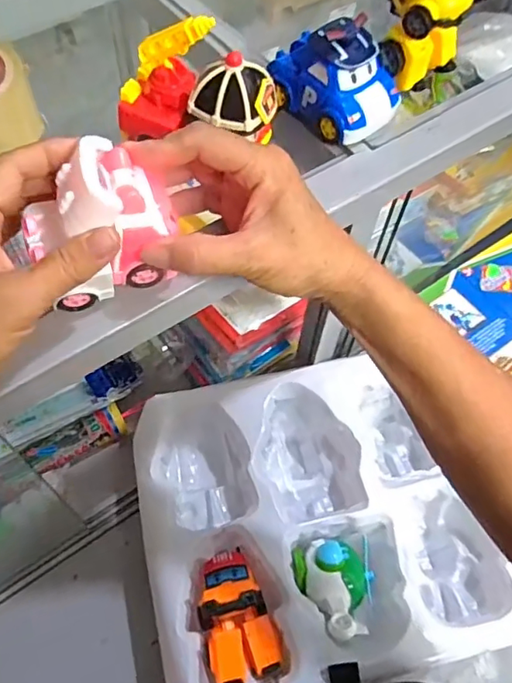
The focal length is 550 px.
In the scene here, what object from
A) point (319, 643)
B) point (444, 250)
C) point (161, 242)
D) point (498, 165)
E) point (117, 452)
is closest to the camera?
point (161, 242)

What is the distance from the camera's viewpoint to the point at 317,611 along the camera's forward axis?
502mm

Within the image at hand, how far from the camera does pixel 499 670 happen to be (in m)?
1.210

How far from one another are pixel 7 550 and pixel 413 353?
17.36 inches

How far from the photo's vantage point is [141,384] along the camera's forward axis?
25.70 inches

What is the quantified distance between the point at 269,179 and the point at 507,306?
0.471 m

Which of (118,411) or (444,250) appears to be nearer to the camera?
(118,411)

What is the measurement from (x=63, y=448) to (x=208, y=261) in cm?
40.9

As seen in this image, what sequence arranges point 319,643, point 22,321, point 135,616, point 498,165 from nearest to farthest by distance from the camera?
1. point 22,321
2. point 319,643
3. point 135,616
4. point 498,165

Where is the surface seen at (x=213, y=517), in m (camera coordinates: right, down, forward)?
(-0.045, 0.182, 0.574)

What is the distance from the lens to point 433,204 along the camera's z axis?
2.591 ft

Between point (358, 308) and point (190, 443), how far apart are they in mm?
362

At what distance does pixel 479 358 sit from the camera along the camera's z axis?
327mm

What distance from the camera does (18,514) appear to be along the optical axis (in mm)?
525

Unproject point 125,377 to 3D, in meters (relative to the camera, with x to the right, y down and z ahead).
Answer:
(-0.154, 0.042, 0.641)

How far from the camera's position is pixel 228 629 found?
0.501 meters

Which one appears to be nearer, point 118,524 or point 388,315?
point 388,315

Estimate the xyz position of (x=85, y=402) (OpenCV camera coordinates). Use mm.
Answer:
(-199, 71, 632)

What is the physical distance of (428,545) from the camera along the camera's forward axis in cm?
60.6

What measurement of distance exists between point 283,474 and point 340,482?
6.2cm

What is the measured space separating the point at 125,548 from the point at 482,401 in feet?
1.388

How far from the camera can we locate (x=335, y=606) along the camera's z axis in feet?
1.670

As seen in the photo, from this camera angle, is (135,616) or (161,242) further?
(135,616)
